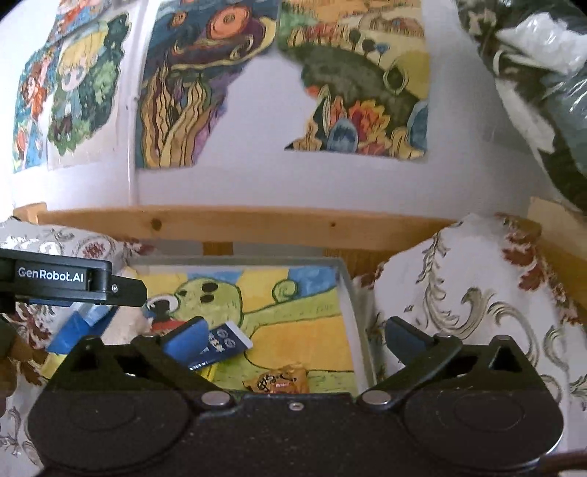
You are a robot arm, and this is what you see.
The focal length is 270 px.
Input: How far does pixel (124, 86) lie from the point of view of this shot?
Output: 38.0 cm
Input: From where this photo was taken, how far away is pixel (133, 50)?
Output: 35.4 cm
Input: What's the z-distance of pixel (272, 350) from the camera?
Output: 28.0 cm
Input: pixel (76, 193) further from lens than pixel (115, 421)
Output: Yes
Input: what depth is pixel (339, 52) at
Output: 35.5 cm
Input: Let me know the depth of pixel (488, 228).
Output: 26.2 cm
